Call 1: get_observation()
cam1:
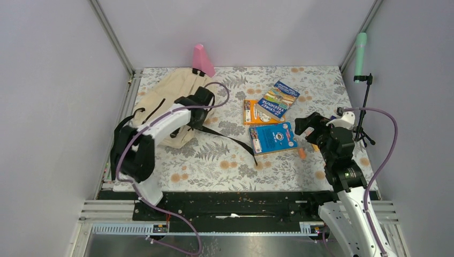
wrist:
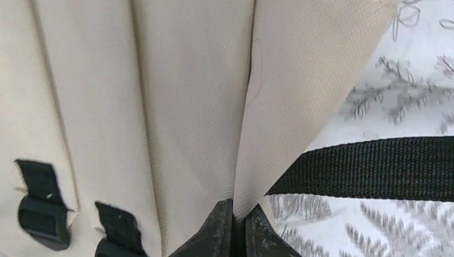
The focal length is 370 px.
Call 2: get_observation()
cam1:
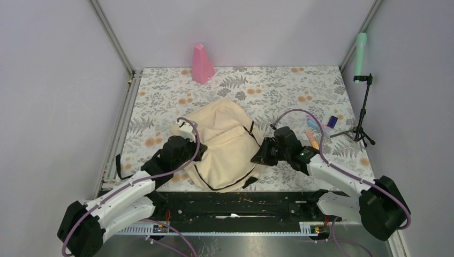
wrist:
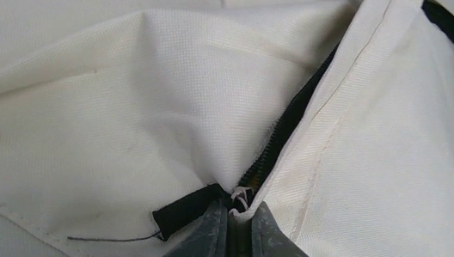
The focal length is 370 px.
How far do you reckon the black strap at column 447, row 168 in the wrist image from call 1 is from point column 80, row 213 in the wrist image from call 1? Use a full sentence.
Measured point to point, the black strap at column 447, row 168 in the wrist image from call 1 and point column 80, row 213 in the wrist image from call 1 are 217 millimetres apart.

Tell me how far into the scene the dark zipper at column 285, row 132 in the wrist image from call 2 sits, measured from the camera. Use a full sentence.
The distance between the lens and the dark zipper at column 285, row 132 in the wrist image from call 2 is 176 millimetres.

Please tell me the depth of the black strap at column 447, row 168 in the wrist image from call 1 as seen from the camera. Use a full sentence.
The scene depth at the black strap at column 447, row 168 in the wrist image from call 1 is 145 millimetres.

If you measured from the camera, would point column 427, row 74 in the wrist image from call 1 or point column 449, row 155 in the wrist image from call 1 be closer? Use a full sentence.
Between point column 427, row 74 in the wrist image from call 1 and point column 449, row 155 in the wrist image from call 1, the lens is nearest to point column 449, row 155 in the wrist image from call 1.

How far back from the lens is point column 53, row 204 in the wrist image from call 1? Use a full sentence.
The range from the camera to point column 53, row 204 in the wrist image from call 1 is 255 millimetres.

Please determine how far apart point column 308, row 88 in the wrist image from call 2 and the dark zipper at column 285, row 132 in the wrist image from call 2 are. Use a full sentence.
Between point column 308, row 88 in the wrist image from call 2 and the dark zipper at column 285, row 132 in the wrist image from call 2, the distance is 28 millimetres.

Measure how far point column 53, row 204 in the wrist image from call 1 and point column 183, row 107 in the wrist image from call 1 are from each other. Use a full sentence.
A string stretched from point column 53, row 204 in the wrist image from call 1 to point column 183, row 107 in the wrist image from call 1 would measure 142 millimetres.

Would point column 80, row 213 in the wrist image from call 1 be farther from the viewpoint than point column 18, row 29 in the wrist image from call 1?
yes

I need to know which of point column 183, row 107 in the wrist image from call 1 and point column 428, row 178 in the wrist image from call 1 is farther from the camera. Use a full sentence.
Between point column 183, row 107 in the wrist image from call 1 and point column 428, row 178 in the wrist image from call 1, the one lying at greater depth is point column 183, row 107 in the wrist image from call 1.

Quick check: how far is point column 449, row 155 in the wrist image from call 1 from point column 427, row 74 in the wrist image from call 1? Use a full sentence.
Measured in 3D, the distance from point column 449, row 155 in the wrist image from call 1 to point column 427, row 74 in the wrist image from call 1 is 46 millimetres.

